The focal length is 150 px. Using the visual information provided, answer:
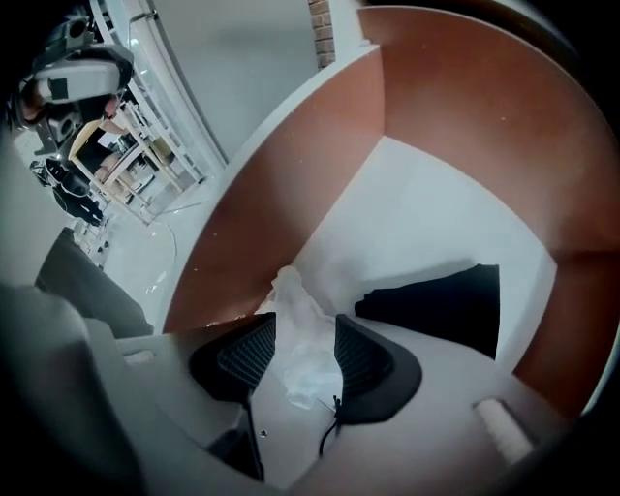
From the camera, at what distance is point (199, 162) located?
26.30 inches

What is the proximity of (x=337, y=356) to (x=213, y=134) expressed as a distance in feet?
1.838

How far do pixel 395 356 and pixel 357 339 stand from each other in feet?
0.085

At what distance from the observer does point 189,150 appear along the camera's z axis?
576 millimetres

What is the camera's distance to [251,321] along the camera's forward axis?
0.078 m

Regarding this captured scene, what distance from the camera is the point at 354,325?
3.08 inches

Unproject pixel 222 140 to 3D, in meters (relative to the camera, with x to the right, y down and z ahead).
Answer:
(-0.266, -0.321, 0.356)

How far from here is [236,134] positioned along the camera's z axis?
372 millimetres

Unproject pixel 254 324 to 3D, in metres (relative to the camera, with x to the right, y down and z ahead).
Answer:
(-0.031, 0.046, 0.076)

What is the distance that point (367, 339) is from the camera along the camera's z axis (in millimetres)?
61

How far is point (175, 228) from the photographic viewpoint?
589 millimetres

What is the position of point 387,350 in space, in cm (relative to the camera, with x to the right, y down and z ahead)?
(3.3, 4.3, 4.8)

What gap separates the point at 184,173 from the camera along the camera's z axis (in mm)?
869

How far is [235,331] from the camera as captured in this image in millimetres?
63
